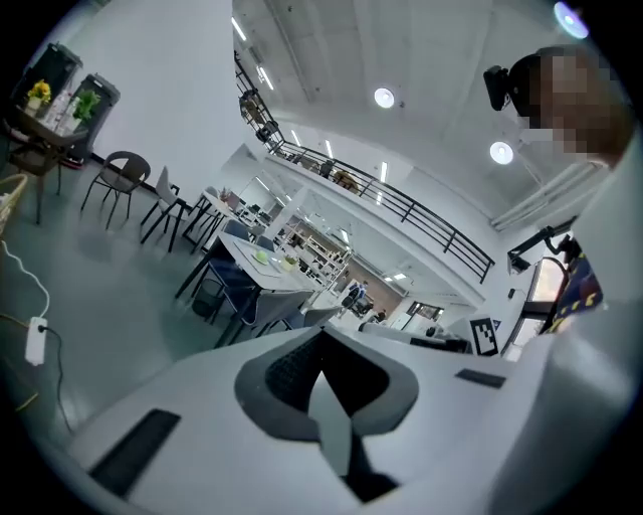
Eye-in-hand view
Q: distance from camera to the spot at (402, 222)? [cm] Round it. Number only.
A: 340
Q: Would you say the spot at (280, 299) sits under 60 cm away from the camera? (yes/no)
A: No
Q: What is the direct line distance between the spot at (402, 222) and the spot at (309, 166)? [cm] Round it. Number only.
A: 343
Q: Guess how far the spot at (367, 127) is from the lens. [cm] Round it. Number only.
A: 366
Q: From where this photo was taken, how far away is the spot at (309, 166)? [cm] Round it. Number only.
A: 463
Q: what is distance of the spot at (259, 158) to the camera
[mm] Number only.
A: 4713
